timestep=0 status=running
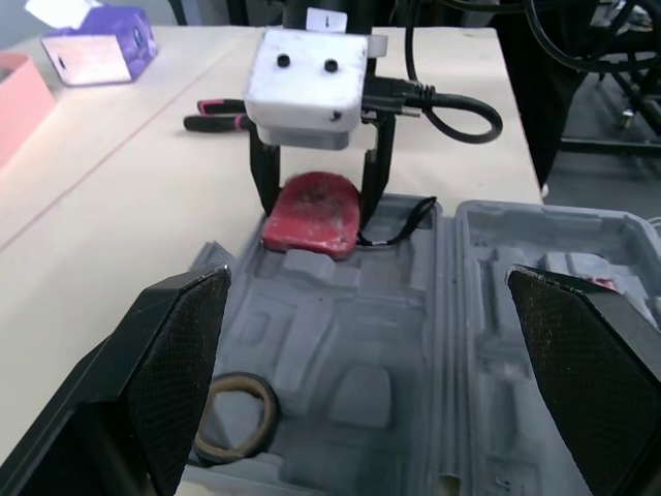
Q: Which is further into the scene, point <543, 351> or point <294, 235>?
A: Point <294, 235>, I'd say.
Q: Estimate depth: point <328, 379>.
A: Estimated at 7.8 in.
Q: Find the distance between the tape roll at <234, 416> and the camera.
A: Close to 7.3 in.
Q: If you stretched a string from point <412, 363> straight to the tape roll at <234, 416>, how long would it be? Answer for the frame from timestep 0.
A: 3.5 in
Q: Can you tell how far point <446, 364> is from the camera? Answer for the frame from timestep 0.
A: Roughly 7.6 in.
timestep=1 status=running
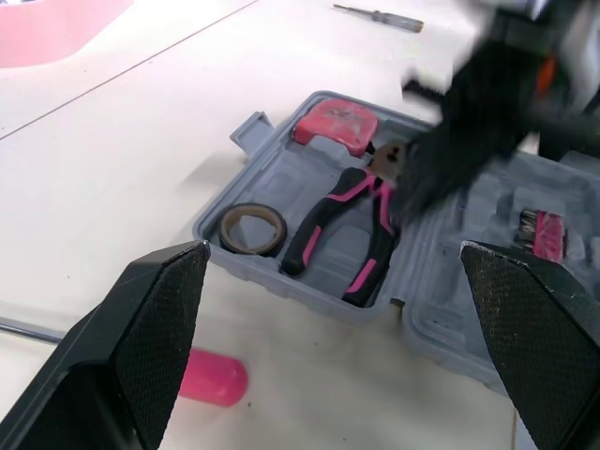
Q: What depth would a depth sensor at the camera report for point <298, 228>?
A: Approximately 9.3 in.
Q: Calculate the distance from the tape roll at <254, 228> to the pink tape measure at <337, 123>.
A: Roughly 4.9 in in a straight line.
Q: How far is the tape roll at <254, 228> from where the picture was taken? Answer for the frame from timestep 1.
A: Estimated at 9.3 in.
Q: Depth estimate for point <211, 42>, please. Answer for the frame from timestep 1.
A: I'd estimate 17.0 in.
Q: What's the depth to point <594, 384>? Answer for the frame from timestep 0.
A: 2.7 in or so.
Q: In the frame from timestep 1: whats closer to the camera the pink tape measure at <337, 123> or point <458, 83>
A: Point <458, 83> is nearer.
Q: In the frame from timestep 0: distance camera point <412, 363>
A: Maybe 8.0 in.
